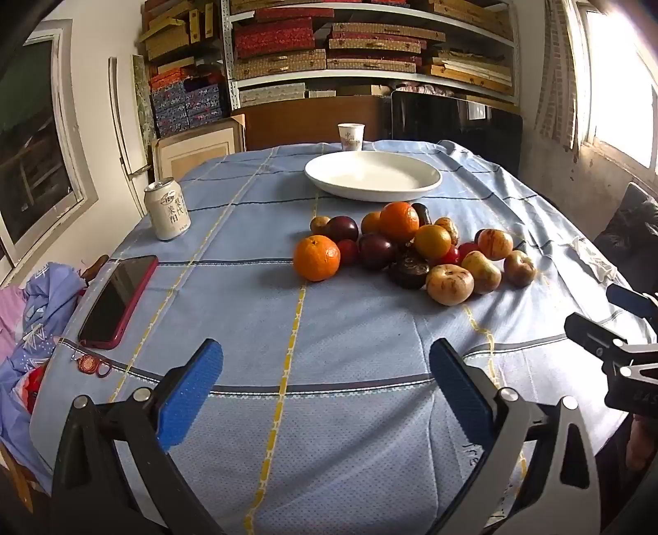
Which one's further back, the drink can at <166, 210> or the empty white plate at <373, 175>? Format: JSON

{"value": "empty white plate"}

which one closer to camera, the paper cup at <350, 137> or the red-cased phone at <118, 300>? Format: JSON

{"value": "red-cased phone"}

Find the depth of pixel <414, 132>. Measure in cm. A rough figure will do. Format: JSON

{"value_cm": 124}

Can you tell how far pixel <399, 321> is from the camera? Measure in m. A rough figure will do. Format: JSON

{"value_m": 0.21}

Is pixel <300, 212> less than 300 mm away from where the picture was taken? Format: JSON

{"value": false}

